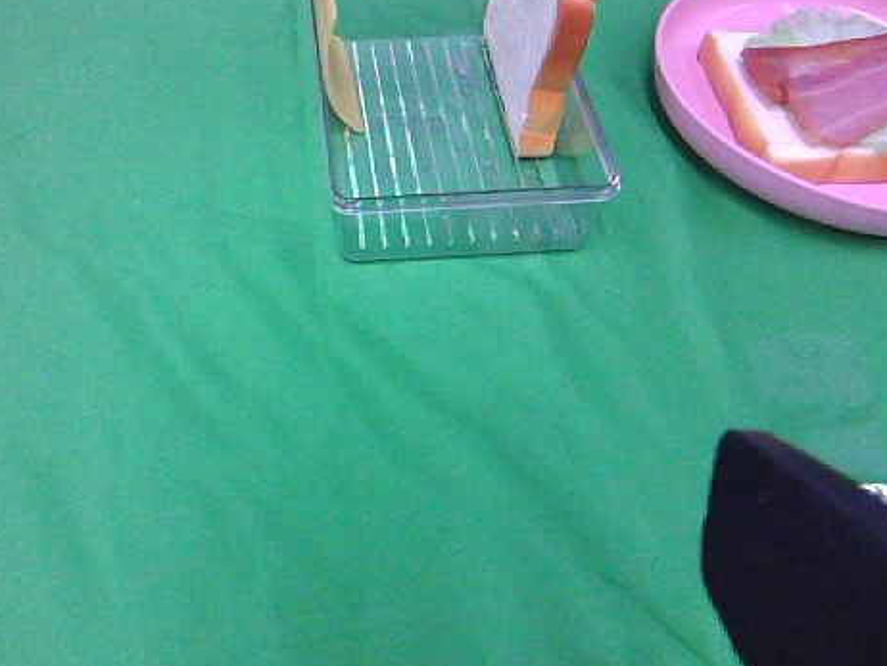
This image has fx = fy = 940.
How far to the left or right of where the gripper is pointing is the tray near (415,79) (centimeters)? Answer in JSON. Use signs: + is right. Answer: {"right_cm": 5.9}
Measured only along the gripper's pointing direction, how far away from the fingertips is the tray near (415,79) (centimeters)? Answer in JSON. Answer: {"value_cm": 44.4}
